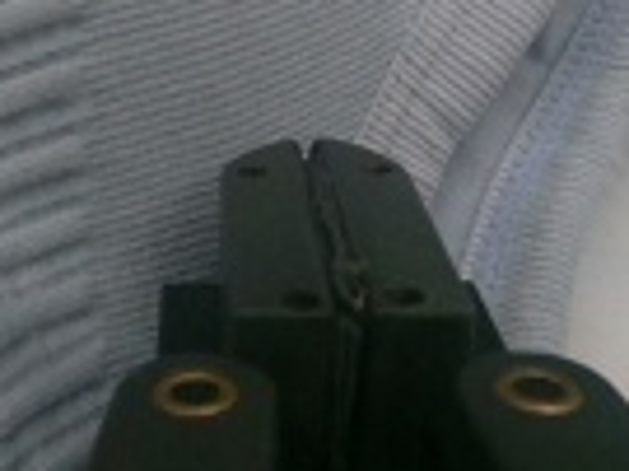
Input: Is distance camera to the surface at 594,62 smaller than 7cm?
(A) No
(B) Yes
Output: A
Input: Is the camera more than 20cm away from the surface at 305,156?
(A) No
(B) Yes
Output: A
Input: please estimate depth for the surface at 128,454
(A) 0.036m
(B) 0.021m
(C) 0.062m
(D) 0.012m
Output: C
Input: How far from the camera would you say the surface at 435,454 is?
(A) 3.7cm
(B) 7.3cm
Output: B
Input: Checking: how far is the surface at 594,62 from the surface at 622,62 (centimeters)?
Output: 0.3cm
